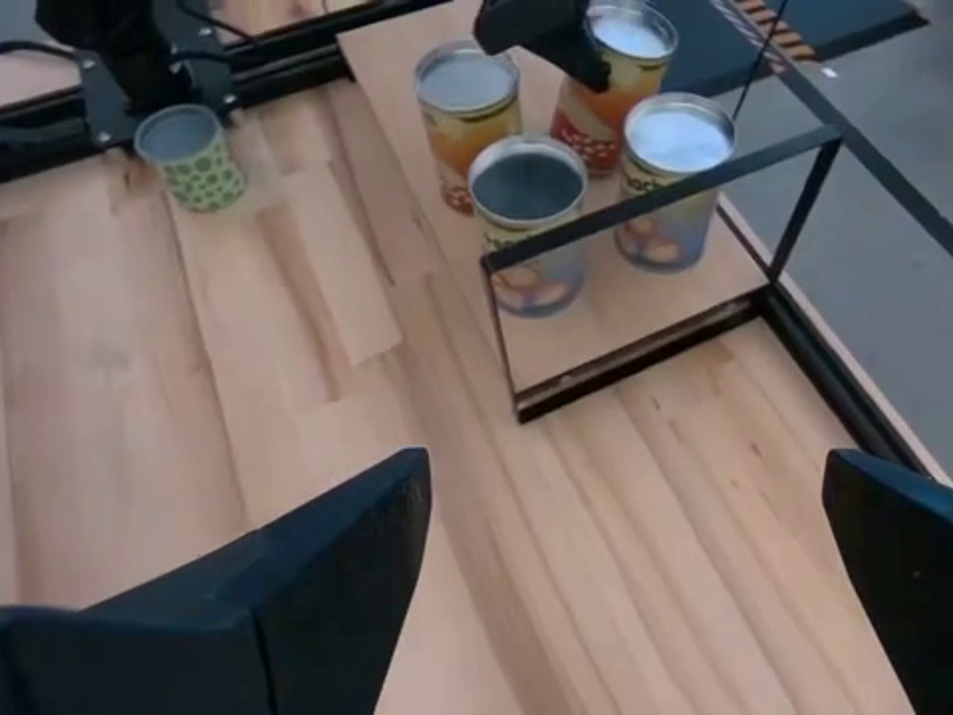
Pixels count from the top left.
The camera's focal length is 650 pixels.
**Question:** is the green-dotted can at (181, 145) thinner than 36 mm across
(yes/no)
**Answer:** no

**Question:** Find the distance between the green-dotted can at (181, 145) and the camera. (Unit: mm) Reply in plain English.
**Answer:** Close to 506 mm.

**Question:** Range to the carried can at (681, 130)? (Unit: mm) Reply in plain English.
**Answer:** Roughly 392 mm from the viewpoint.

